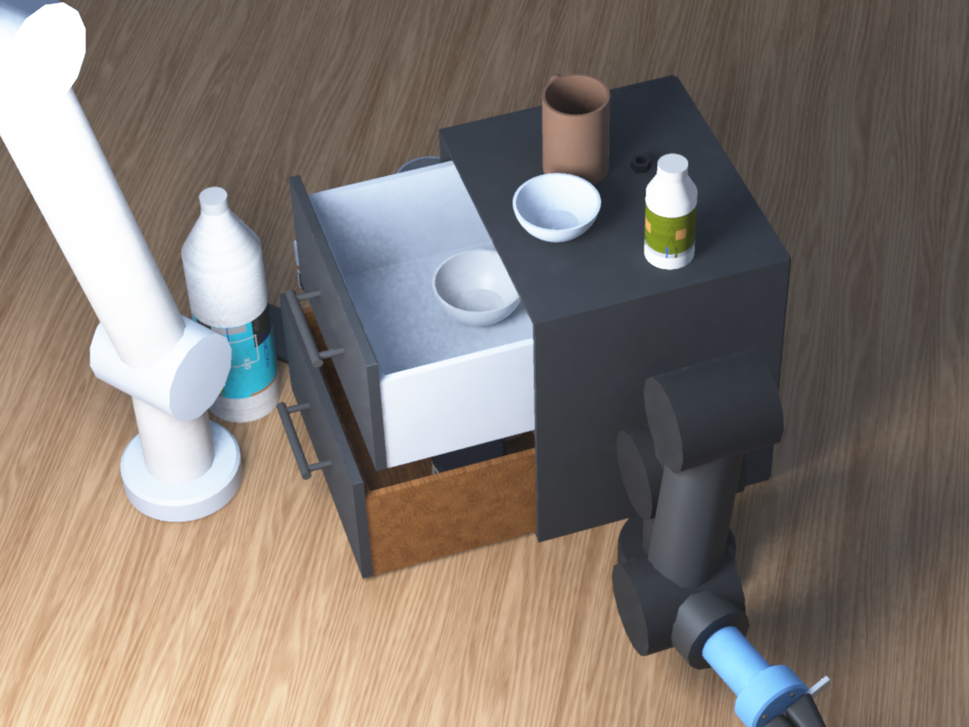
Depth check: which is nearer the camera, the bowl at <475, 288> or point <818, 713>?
point <818, 713>
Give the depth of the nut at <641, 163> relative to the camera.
241 centimetres
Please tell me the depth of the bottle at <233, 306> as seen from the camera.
249 centimetres
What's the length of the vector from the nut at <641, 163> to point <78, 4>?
112 centimetres
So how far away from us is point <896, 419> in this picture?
259 centimetres
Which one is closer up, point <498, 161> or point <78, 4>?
point <498, 161>
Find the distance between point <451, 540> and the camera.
245 centimetres
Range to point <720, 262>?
230 centimetres
